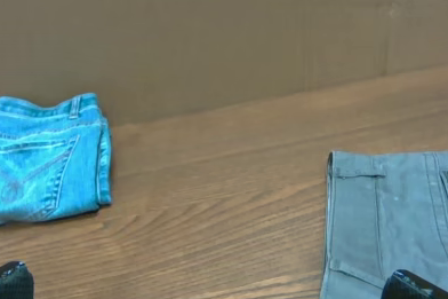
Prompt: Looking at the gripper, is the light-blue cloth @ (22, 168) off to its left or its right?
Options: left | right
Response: left

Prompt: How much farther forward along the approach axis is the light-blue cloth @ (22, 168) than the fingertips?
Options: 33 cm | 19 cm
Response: 33 cm

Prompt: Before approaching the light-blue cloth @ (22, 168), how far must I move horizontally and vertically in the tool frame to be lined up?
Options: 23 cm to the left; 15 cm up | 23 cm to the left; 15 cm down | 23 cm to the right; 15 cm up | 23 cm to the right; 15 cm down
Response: 23 cm to the left; 15 cm down

